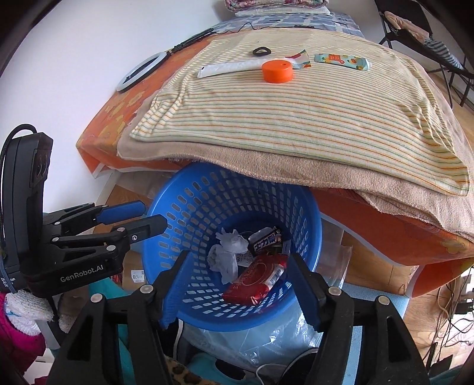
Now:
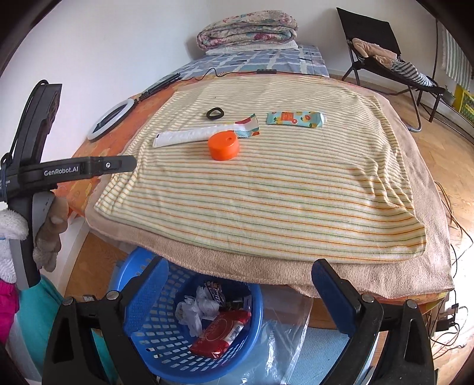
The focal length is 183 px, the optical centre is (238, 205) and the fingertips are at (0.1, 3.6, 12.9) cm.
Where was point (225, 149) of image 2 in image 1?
[281, 72]
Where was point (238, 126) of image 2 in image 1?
[289, 60]
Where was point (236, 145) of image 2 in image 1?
[290, 71]
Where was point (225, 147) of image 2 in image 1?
[280, 70]
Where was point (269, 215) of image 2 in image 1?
[332, 126]
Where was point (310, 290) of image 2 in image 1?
[379, 202]
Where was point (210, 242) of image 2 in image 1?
[273, 146]
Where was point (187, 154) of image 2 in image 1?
[238, 80]
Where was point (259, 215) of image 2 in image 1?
[323, 126]
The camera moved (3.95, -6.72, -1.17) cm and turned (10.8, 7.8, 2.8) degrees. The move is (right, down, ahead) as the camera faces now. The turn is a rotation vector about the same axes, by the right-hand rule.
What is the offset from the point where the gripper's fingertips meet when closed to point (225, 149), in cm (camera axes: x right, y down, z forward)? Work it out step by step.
Match in image 1: (281, 72)
Lens distortion: too large to triangulate
Depth by eye ≈ 24.4 cm
Right of the camera ≈ -1.8 cm
Down from the camera ≈ -7.7 cm
From the fingertips = (right, down, depth) − fingertips = (-1.8, -7.7, 24.4) − (0.1, 3.6, 12.9) = (-1.9, -11.3, 11.5) cm
Would closing now pinch that exact spot? no
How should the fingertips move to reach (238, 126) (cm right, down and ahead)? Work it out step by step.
Match in image 1: (289, 60)
Lens distortion: too large to triangulate
Depth by eye ≈ 28.6 cm
Right of the camera ≈ 0.0 cm
Down from the camera ≈ -13.2 cm
From the fingertips = (right, down, depth) − fingertips = (0.0, -13.2, 28.6) − (0.1, 3.6, 12.9) = (-0.1, -16.8, 15.7) cm
Would closing now pinch that exact spot? no
